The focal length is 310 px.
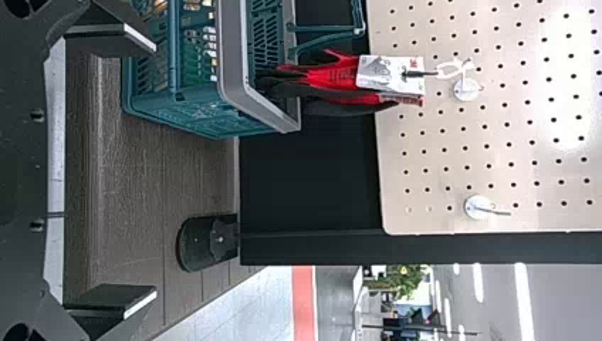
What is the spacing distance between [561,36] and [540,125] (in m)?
0.131

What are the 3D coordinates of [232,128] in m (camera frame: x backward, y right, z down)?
(-0.448, -0.107, -0.059)

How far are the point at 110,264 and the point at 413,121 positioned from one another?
434mm

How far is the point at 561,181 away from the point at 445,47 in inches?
9.95

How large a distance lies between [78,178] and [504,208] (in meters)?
0.524

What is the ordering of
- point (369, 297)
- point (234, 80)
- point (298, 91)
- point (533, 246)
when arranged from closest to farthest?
1. point (234, 80)
2. point (298, 91)
3. point (533, 246)
4. point (369, 297)

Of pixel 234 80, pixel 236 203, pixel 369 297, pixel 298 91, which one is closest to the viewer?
pixel 234 80

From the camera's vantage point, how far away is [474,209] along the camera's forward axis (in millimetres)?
442

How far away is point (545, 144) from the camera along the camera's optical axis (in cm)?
43.3

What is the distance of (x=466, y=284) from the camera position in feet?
10.811

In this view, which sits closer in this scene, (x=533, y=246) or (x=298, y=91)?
(x=298, y=91)

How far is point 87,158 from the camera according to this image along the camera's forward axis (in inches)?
11.61

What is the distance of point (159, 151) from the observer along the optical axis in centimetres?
38.6

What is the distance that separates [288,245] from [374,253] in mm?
143

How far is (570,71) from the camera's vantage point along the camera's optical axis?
43.2cm

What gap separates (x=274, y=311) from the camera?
2335mm

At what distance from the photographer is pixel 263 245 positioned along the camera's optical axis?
541mm

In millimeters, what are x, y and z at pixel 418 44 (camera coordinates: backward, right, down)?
(-481, 176, -195)

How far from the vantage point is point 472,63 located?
437 millimetres

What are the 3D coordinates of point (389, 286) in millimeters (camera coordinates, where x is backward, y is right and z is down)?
(-3534, 964, 1349)

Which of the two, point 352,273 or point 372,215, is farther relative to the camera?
point 352,273

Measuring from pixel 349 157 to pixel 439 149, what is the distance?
138 millimetres

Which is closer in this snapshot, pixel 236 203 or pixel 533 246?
pixel 533 246
